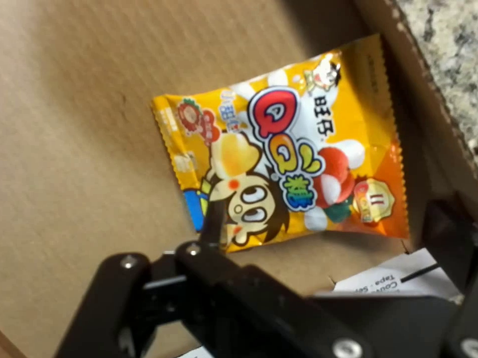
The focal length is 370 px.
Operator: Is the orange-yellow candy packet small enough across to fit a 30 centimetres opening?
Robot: Yes
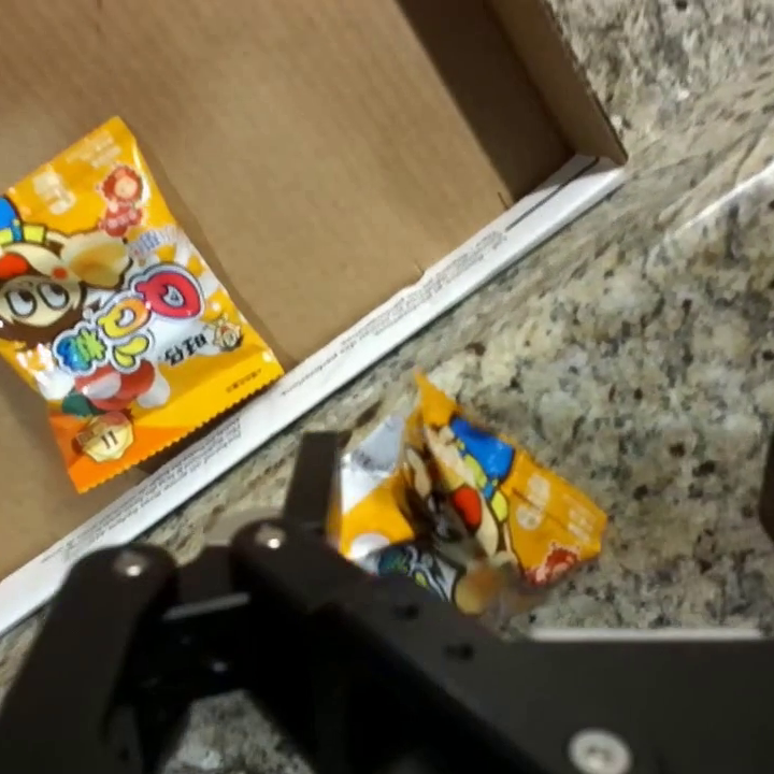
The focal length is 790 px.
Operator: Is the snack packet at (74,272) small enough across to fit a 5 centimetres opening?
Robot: No
